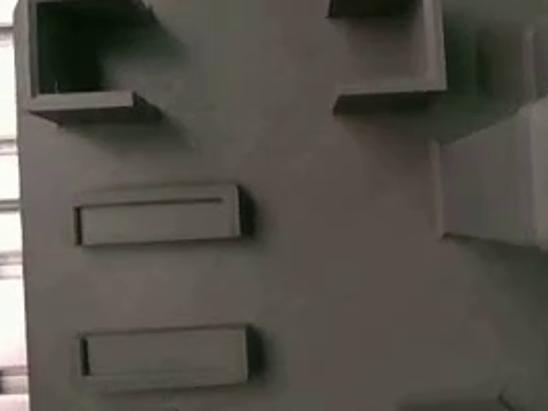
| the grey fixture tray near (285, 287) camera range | 27.8 centimetres |
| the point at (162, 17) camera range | 28.0 centimetres |
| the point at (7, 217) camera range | 28.8 centimetres |
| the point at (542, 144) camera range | 14.2 centimetres |
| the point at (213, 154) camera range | 27.8 centimetres |
